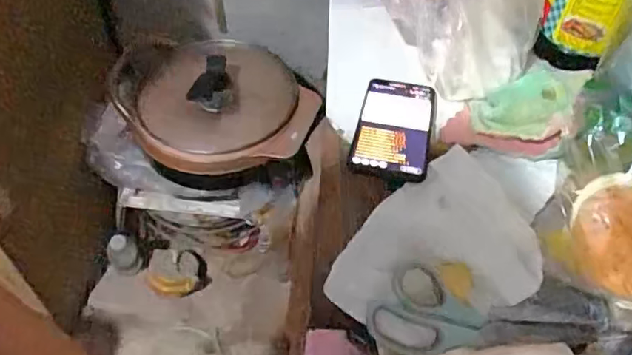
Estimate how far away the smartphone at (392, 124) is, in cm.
54.1
